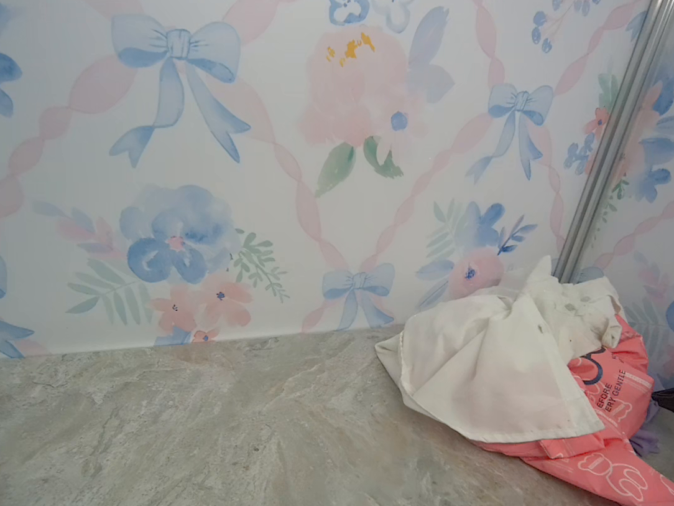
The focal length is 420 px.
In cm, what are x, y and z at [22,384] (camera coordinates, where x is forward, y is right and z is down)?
(49.8, -37.1, 14.7)

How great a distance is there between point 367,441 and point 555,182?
649mm

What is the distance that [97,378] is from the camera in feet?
1.721

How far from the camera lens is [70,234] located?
1.817ft

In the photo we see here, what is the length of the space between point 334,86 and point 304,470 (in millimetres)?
481

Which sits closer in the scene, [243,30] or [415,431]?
[415,431]

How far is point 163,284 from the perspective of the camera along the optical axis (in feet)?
2.016

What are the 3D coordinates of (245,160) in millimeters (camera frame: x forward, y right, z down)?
(610, -127, -117)

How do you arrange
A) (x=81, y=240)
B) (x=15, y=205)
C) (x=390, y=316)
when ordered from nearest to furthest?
(x=15, y=205) < (x=81, y=240) < (x=390, y=316)

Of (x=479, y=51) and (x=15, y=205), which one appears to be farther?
(x=479, y=51)

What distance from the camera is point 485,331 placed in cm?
51.2

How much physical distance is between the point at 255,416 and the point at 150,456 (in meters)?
0.121

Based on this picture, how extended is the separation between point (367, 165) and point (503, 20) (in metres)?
0.305

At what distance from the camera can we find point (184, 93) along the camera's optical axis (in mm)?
559

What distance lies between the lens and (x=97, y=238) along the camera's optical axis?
0.566 metres

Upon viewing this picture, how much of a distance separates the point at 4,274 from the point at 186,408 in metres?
0.278

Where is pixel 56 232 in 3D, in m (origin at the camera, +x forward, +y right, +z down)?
(0.547, -0.350, -0.020)

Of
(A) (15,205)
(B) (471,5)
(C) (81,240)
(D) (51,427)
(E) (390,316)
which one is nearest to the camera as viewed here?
(D) (51,427)

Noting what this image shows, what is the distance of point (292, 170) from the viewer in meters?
0.641

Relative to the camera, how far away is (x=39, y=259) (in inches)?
21.60

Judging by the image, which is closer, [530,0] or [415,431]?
[415,431]

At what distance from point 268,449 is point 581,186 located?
31.68 inches

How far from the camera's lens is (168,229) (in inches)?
23.52
